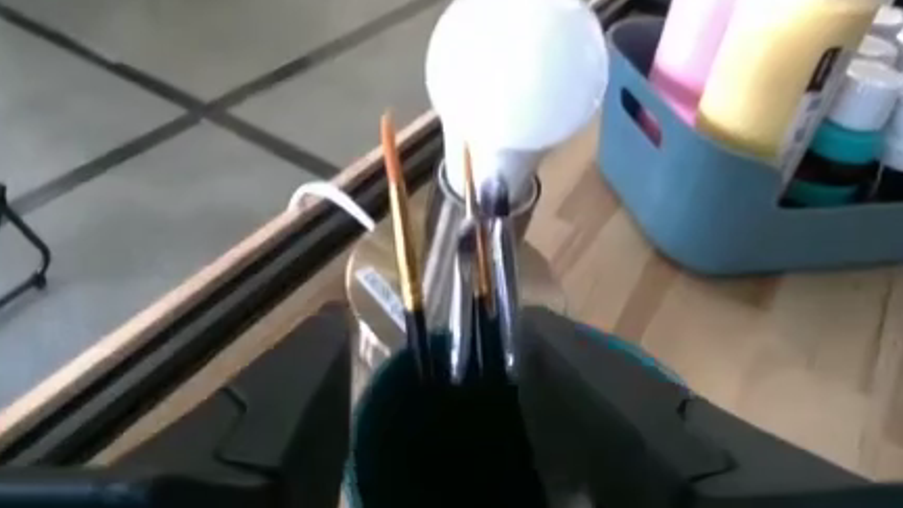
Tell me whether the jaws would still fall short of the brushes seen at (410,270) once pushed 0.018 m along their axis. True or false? true
